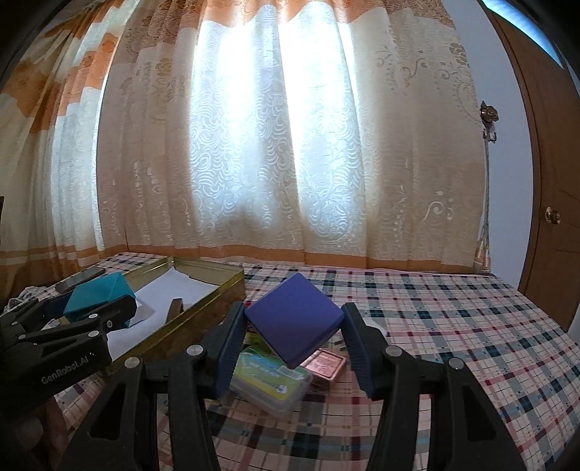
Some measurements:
<question>Give the depth of the spot at pixel [148, 135] relative to the camera. (Unit: centimetres) Leave out the unit.</question>
<answer>47.2</answer>
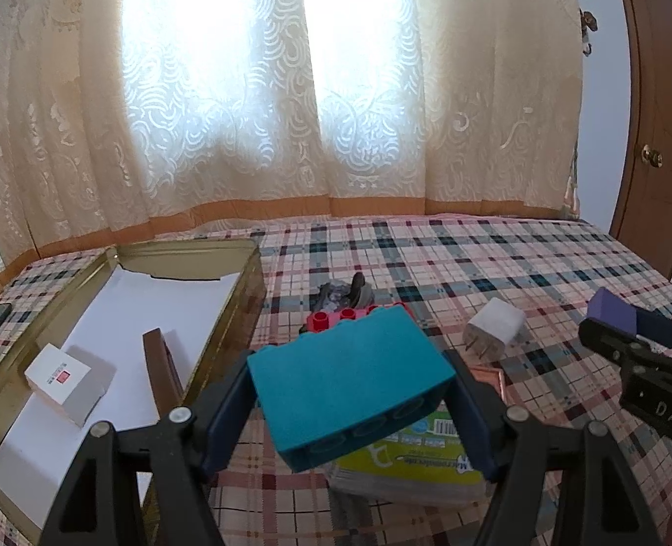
<question>Give the depth of the spot at pixel [211, 291] relative to the camera. (Unit: centimetres) Leave out the unit.</question>
<answer>27.6</answer>
